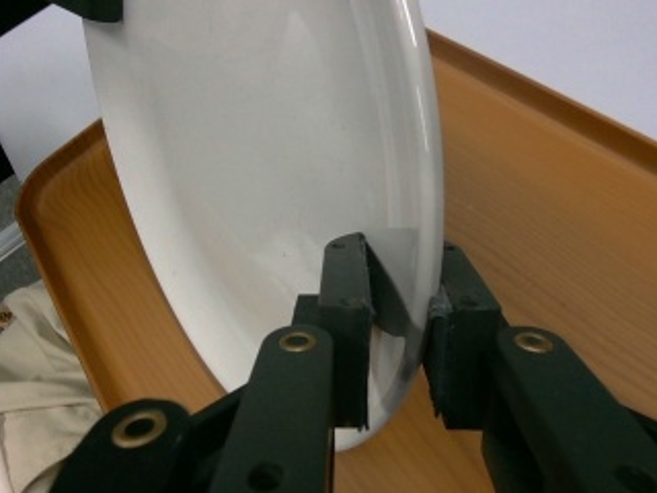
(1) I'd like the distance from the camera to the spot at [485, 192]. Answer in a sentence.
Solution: I'd estimate 21.6 cm.
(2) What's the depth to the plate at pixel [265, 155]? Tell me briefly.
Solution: Around 14.2 cm.
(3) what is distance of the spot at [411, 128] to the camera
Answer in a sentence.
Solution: Its depth is about 7.2 cm.
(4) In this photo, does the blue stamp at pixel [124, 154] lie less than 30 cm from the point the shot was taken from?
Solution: I can't spot any blue stamp.
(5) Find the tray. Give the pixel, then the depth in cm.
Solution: [614, 224], 19.0 cm
